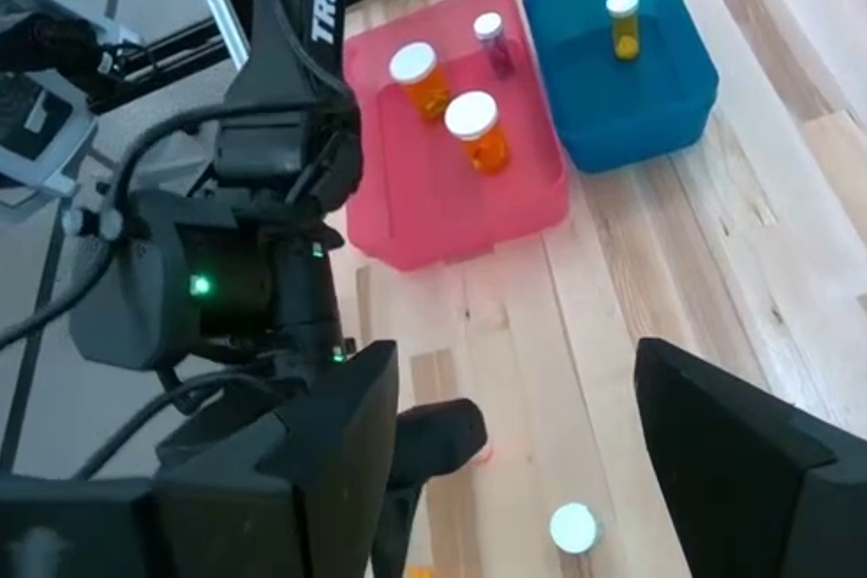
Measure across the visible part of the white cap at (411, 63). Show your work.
Real span: about 4.6 cm
Endpoints: (395, 80), (429, 46)
Span in pixels = sqrt((429 - 395)^2 + (80 - 46)^2) = 48 px
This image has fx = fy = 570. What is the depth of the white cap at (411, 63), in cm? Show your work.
Depth = focal length * real span / span in pixels = 570 * 4.6 / 48 = 54.6 cm
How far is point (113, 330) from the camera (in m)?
0.238
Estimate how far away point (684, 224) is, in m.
0.456
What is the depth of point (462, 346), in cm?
47.5
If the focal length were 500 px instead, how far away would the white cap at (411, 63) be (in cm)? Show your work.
Depth = focal length * real span / span in pixels = 500 * 4.6 / 48 = 47.9 cm
